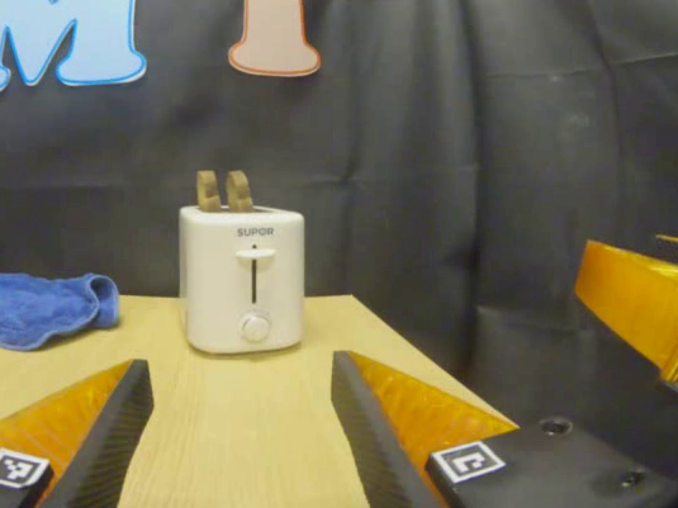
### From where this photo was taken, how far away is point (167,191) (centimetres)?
57.5cm

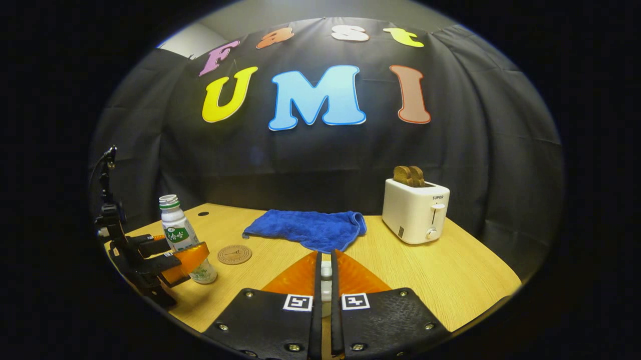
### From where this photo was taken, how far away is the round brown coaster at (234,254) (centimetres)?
30.9cm

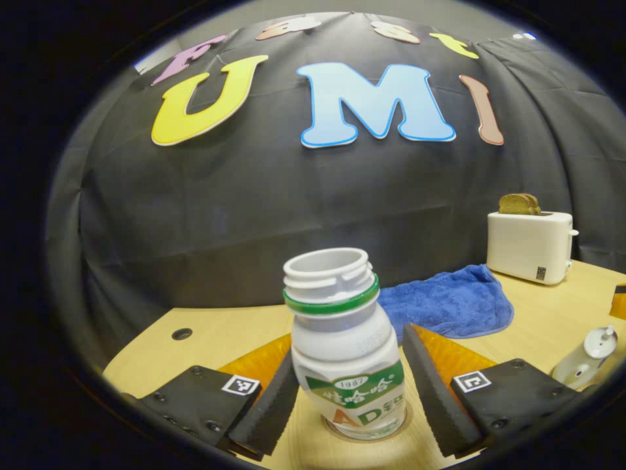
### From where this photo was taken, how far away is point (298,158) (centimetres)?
40.9cm

